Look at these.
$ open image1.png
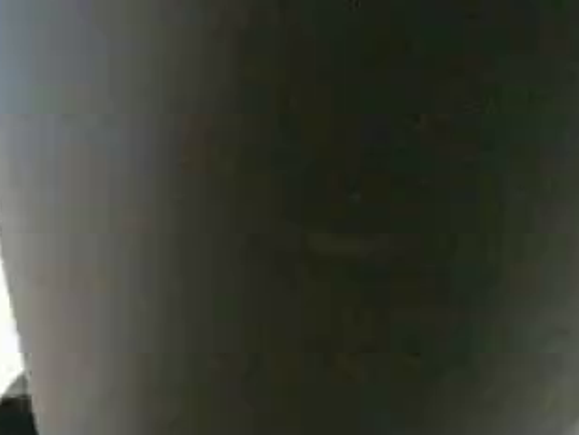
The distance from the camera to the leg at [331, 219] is 0.046 metres.
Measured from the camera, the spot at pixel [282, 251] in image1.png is 0.047 metres away.
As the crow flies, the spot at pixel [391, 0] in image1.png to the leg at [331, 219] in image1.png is 0.013 metres.
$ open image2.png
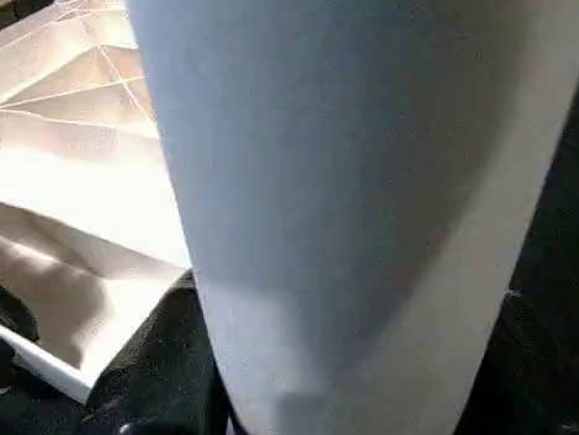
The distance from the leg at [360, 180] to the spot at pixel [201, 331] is 0.041 metres.
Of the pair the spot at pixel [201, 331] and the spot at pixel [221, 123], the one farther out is the spot at pixel [201, 331].
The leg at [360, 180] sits 0.048 metres from the camera.
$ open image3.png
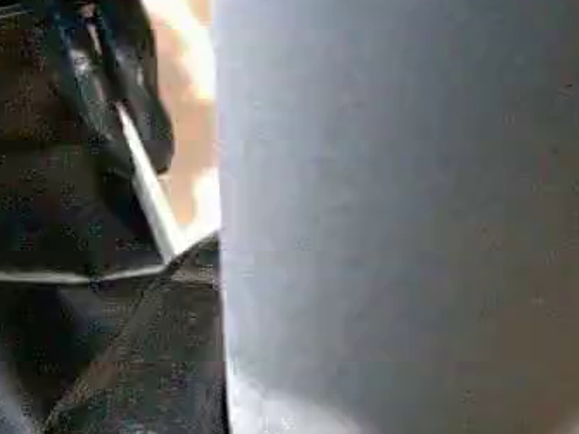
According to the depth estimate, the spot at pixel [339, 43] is 0.043 metres from the camera.
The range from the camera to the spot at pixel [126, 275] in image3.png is 0.208 metres.
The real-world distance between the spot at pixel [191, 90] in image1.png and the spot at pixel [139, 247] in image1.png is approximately 0.012 metres.
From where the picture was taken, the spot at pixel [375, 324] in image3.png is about 0.054 metres away.
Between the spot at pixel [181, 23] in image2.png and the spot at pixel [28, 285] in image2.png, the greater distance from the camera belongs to the spot at pixel [28, 285] in image2.png.
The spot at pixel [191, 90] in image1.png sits 0.043 metres from the camera.
